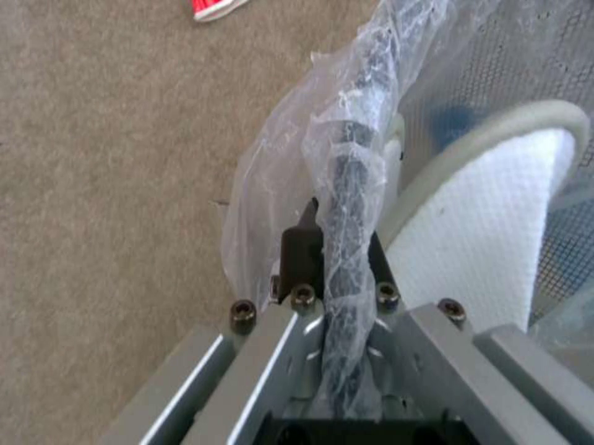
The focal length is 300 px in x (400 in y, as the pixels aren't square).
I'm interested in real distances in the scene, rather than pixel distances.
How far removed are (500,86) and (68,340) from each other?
41.7cm

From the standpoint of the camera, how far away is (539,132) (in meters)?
0.131

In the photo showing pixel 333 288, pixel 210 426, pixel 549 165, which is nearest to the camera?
pixel 210 426

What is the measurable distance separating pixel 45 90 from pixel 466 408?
1.591 ft

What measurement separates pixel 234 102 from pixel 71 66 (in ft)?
0.672

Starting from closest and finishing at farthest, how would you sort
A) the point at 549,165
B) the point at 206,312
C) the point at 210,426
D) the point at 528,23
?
the point at 210,426 < the point at 549,165 < the point at 528,23 < the point at 206,312

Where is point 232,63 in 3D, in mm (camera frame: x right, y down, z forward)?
(-86, -168, 418)

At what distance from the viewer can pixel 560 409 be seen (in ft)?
0.207

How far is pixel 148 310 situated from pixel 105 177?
133mm

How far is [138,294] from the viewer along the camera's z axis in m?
0.343

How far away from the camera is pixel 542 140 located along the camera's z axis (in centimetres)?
13.1

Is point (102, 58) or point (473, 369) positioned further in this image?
point (102, 58)

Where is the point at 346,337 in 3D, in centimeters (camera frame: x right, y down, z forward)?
(1.6, 2.7, 9.6)

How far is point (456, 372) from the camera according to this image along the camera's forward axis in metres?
0.069

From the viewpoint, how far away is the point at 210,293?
355mm

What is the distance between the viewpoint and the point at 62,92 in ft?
1.226

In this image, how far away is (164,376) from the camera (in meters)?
0.072

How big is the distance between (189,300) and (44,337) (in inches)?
5.85

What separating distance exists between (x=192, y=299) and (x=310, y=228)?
267 mm

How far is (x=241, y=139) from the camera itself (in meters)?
0.399

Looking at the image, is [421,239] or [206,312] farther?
[206,312]

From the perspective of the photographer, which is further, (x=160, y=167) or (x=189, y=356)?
(x=160, y=167)

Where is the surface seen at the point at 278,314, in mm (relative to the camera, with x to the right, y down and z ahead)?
(-5, 19, 89)
